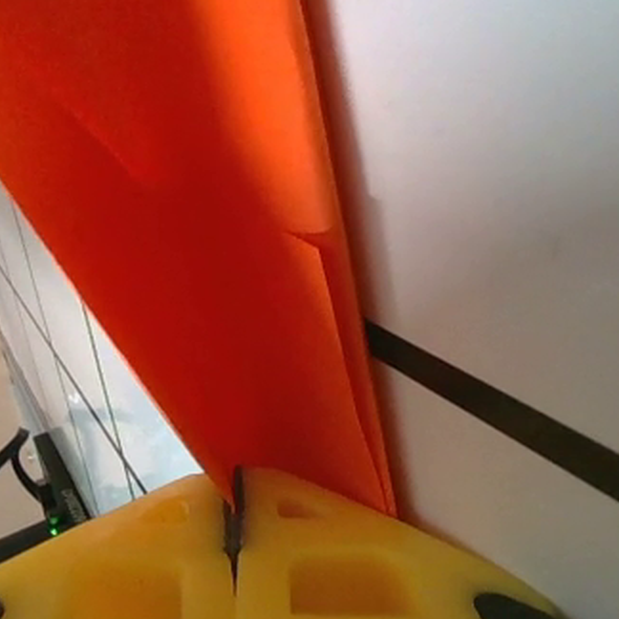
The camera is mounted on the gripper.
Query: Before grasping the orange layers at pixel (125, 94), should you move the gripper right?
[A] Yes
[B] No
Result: B
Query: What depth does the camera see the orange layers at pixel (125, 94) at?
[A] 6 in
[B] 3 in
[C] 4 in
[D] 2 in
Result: B
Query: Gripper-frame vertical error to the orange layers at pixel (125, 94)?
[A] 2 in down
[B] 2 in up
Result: B
